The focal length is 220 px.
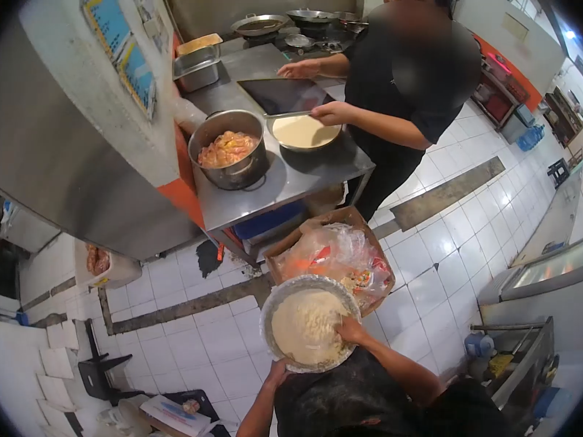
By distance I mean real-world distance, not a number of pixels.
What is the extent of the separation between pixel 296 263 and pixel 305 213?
18.92 inches

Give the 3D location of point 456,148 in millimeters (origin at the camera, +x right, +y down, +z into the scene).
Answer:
(1850, -789, 1901)

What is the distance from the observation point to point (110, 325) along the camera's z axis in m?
1.390

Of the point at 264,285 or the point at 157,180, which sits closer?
the point at 157,180

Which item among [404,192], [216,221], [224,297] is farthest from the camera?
[404,192]

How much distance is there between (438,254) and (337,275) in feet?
4.042

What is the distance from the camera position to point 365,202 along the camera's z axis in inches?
42.22

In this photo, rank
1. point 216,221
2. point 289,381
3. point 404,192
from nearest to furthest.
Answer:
point 289,381 → point 216,221 → point 404,192

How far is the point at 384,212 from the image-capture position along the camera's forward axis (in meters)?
1.650

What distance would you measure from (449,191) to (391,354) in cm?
194.7

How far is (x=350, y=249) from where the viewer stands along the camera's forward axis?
2.788 ft

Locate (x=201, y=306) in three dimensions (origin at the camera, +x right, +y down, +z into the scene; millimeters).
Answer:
(-650, 633, 1426)

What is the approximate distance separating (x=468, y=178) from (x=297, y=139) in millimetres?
2106

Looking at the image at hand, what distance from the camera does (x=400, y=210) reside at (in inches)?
66.87

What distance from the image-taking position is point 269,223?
1288 mm

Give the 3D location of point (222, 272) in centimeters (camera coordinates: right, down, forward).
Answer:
(-49.7, 39.2, 153.8)

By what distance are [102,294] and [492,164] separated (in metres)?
4.547

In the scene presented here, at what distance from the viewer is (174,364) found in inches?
48.93

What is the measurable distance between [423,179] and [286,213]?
1332 millimetres

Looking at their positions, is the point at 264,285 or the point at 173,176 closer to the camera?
the point at 173,176

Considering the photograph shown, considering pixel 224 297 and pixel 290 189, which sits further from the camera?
pixel 224 297

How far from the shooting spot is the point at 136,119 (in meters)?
0.396

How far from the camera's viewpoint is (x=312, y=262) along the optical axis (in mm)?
855
